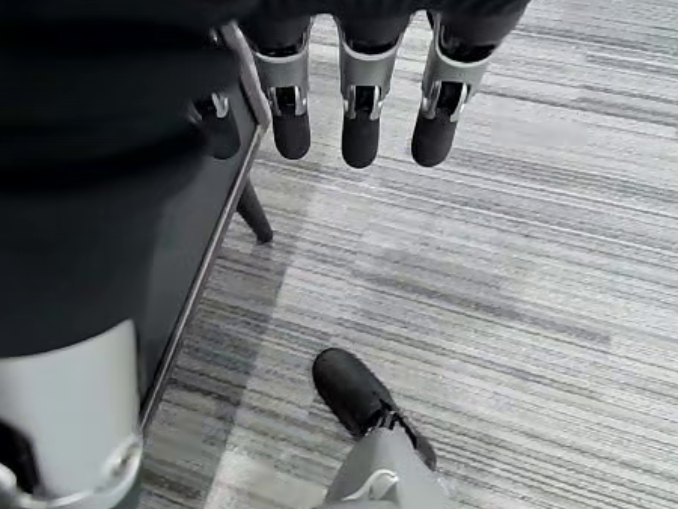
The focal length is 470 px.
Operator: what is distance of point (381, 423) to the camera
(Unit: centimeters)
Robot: Roughly 50.3 centimeters.
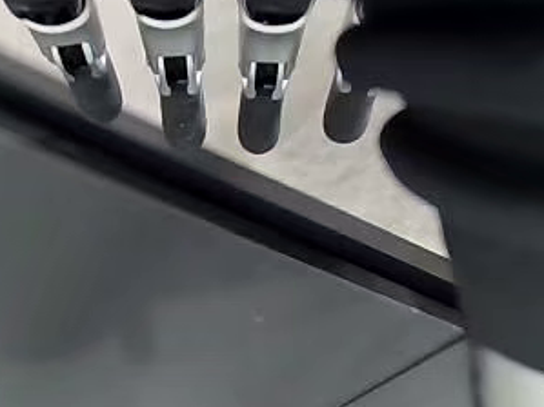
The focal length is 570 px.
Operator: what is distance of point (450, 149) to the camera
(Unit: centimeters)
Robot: Roughly 7.3 centimeters.
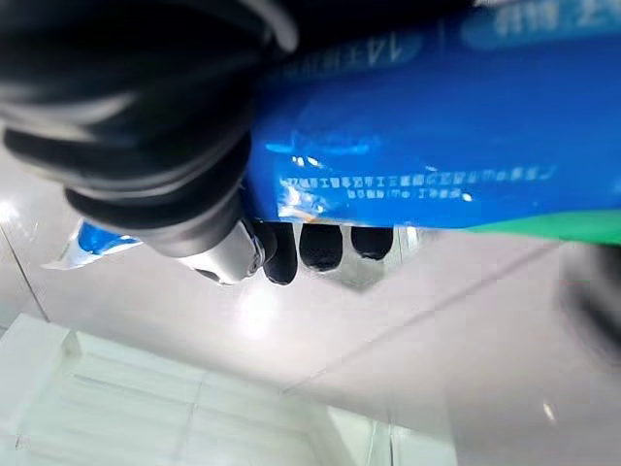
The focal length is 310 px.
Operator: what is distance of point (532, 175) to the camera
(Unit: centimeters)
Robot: Roughly 7.3 centimeters.
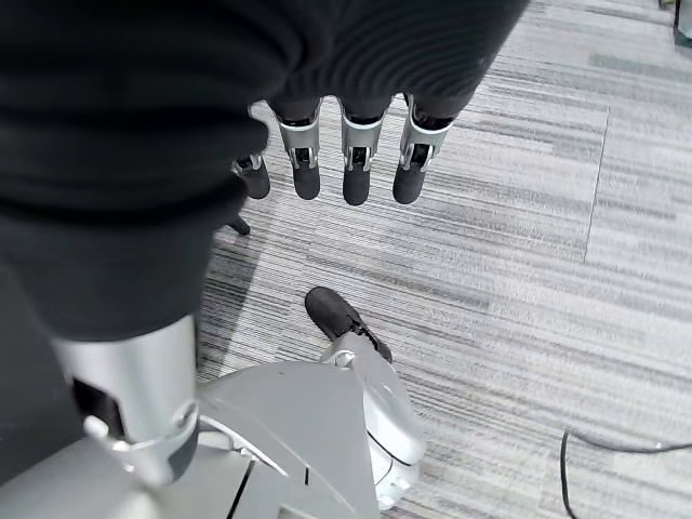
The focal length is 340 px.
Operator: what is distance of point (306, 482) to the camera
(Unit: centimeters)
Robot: Roughly 12.4 centimeters.
